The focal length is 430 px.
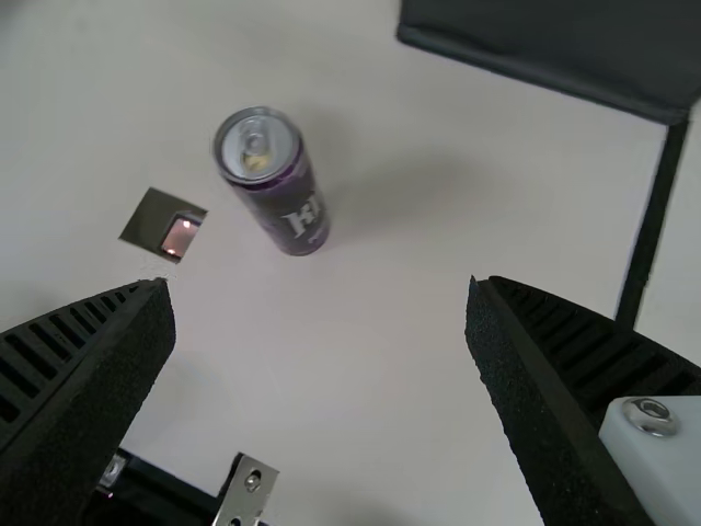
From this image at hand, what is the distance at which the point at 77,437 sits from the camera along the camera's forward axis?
0.072 metres

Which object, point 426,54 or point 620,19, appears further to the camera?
point 426,54

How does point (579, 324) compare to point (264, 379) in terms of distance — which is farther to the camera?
point (264, 379)

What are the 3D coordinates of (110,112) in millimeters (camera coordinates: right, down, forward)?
(-261, -162, 460)

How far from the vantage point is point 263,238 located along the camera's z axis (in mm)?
410

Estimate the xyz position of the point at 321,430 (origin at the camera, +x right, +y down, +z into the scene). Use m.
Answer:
(-0.025, 0.141, 0.360)

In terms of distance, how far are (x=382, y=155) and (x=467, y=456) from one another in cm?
28.2

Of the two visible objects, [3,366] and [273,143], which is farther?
[273,143]

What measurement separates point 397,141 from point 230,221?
0.182 metres

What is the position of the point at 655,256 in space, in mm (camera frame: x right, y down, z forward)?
(273, -5, 383)

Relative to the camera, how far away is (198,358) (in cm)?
38.3

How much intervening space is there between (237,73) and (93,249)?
235mm

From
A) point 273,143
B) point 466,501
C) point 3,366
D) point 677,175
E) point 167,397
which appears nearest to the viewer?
point 3,366

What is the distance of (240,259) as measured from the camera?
406 millimetres

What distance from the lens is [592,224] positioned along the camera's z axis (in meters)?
0.394

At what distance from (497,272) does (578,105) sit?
195mm

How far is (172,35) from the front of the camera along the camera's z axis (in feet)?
1.584

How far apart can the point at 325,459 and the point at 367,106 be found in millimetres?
336

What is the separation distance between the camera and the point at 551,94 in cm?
43.2

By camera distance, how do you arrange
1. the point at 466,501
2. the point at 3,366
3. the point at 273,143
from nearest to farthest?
the point at 3,366, the point at 273,143, the point at 466,501

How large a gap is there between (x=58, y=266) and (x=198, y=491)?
0.252m

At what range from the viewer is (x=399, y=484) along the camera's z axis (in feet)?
1.134

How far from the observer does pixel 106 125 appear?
1.497 ft
